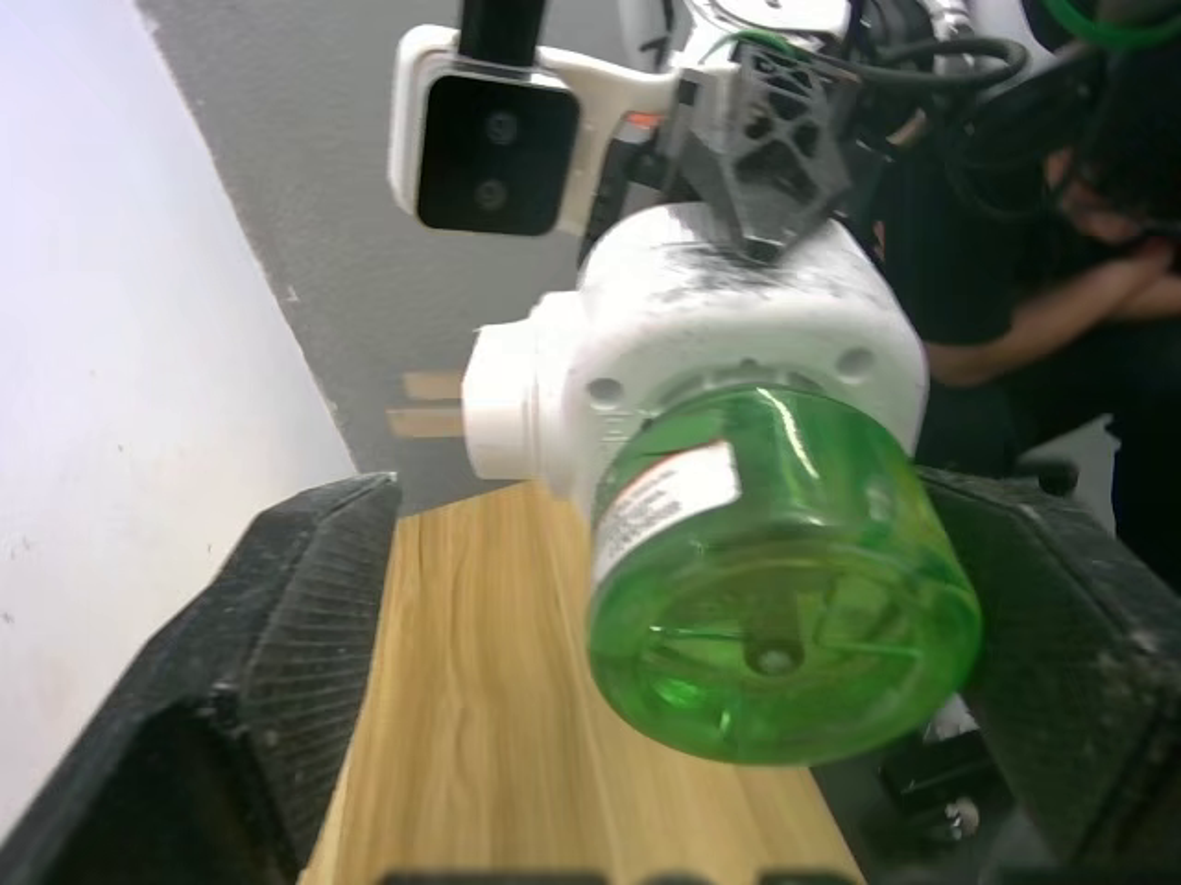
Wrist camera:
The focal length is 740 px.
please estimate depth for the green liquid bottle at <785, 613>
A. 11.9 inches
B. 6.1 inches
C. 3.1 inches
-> C
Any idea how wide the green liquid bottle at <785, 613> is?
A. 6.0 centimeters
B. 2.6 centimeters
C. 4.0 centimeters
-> C
